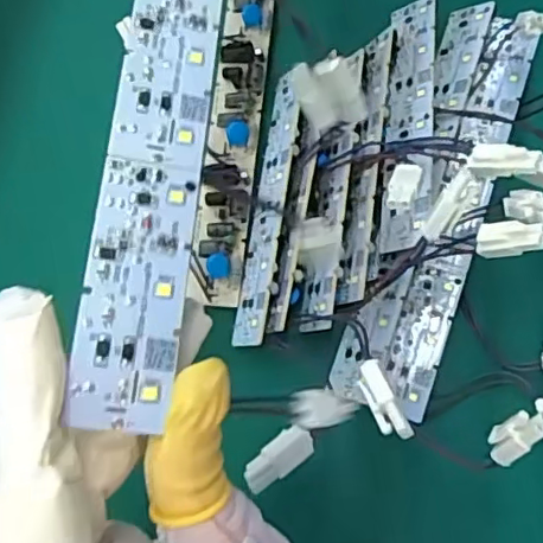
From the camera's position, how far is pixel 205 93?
0.176 m

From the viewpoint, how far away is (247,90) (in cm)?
31.4

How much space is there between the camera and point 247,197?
0.302 metres

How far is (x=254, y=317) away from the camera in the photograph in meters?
0.278

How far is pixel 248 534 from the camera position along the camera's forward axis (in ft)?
0.528

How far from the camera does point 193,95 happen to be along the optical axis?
17.5 centimetres

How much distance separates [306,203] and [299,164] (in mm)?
20

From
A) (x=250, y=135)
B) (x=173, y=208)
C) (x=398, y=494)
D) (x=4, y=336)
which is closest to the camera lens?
(x=4, y=336)

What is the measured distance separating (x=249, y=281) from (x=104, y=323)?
13.8 centimetres

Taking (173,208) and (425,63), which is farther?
(425,63)

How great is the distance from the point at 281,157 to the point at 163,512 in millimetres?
176

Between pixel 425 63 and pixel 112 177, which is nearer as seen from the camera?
pixel 112 177

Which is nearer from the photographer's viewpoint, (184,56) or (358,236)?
(184,56)

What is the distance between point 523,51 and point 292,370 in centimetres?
18.3

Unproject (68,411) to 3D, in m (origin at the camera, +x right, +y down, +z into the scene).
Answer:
(-0.044, 0.030, 0.149)

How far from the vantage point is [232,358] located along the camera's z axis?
0.287 meters

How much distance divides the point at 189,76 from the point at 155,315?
0.065 metres

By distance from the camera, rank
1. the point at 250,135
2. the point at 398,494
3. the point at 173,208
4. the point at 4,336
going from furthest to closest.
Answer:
the point at 250,135
the point at 398,494
the point at 173,208
the point at 4,336

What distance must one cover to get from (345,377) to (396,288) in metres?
0.042

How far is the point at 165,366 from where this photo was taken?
0.517 ft

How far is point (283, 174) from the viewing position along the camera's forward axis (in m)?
0.290

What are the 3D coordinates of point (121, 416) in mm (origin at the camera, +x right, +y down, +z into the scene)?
(-33, 32, 152)

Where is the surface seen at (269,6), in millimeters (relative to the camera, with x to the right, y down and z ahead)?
(-1, -133, 325)
